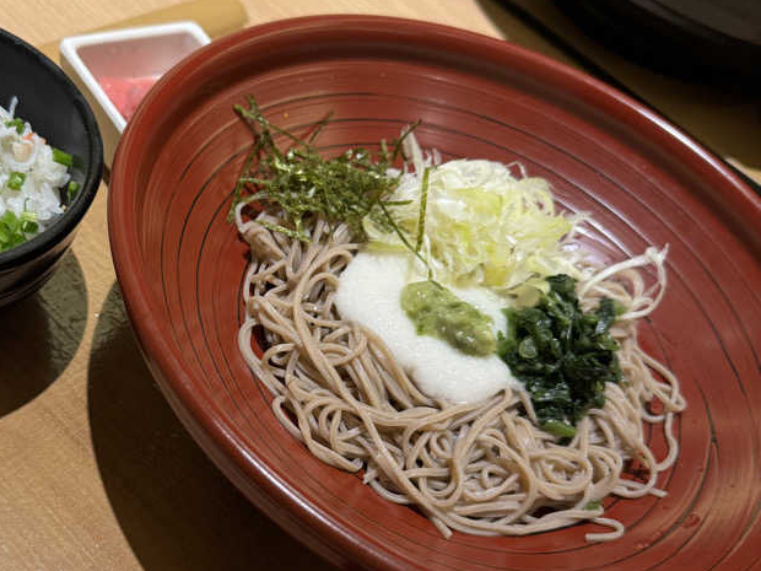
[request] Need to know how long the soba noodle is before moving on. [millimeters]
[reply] ~155 mm
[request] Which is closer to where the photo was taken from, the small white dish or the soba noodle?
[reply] the soba noodle
